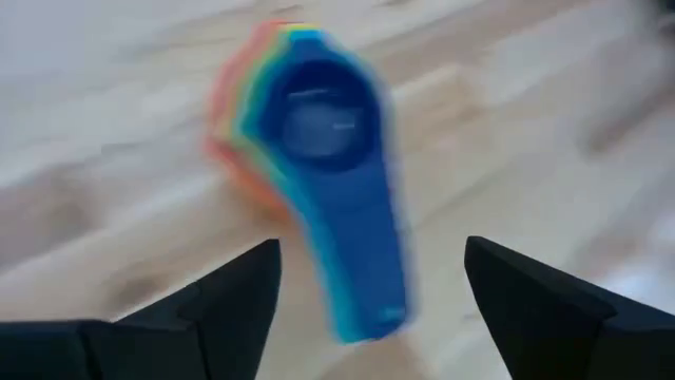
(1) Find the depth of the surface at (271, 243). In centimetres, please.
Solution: Its depth is about 10.2 centimetres.
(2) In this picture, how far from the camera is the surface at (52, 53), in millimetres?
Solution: The surface at (52, 53) sits about 168 millimetres away.
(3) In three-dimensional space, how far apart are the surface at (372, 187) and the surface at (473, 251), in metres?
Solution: Straight line: 0.060 metres.
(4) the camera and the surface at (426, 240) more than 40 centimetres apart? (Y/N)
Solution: N
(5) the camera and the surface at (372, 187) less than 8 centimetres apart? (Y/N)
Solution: N
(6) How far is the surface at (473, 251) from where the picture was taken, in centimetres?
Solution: About 10.0 centimetres from the camera.
